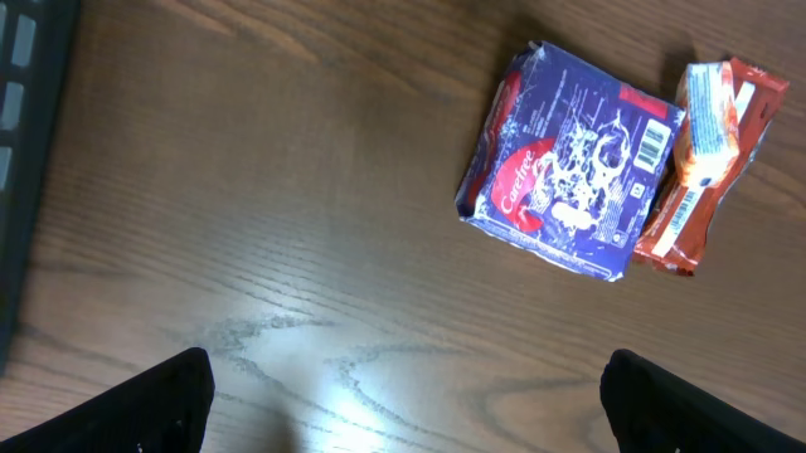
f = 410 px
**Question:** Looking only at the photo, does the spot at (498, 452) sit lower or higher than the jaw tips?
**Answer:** Lower.

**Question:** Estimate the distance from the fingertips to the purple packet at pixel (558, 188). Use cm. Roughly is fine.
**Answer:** 20 centimeters.

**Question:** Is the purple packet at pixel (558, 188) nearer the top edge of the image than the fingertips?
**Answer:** Yes.

